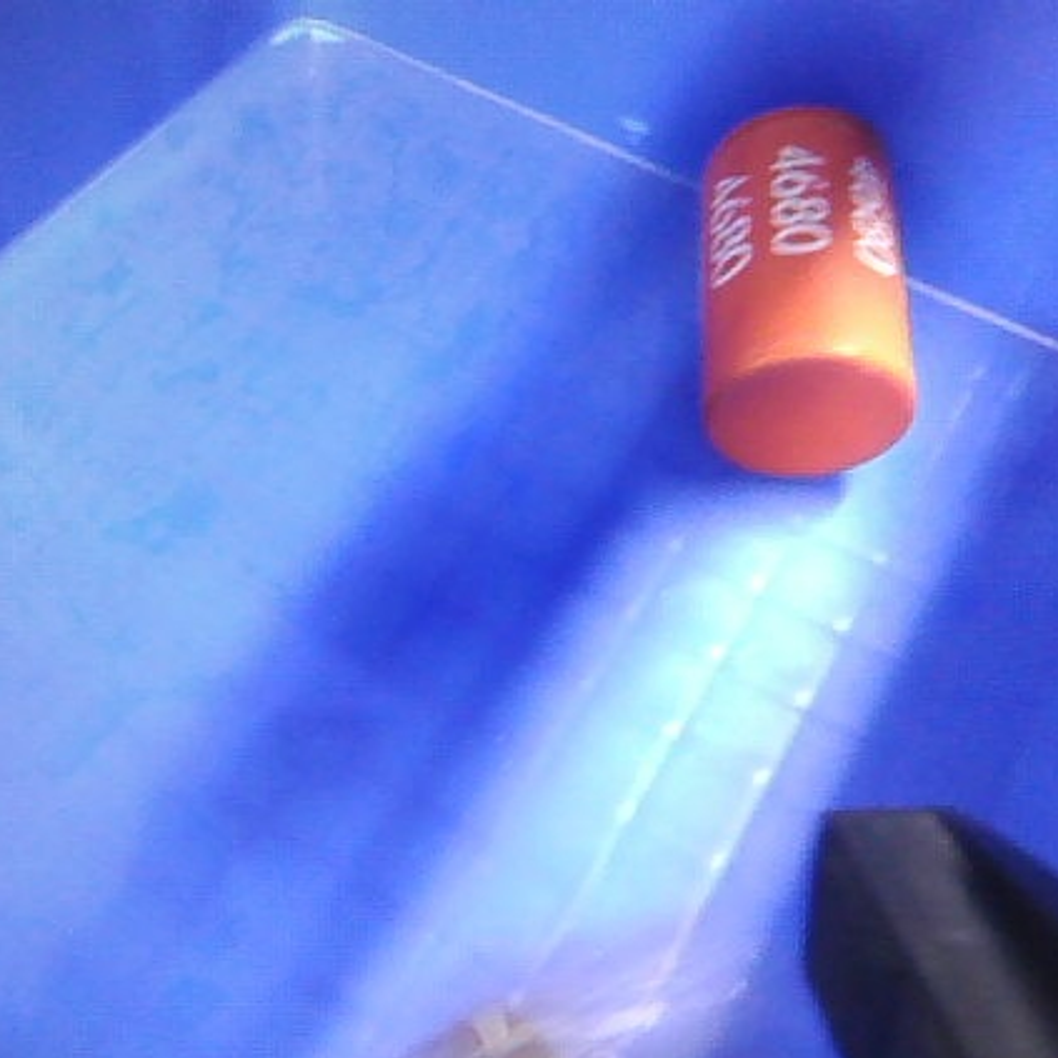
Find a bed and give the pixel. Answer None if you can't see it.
None

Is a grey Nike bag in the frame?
No.

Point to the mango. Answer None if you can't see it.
None

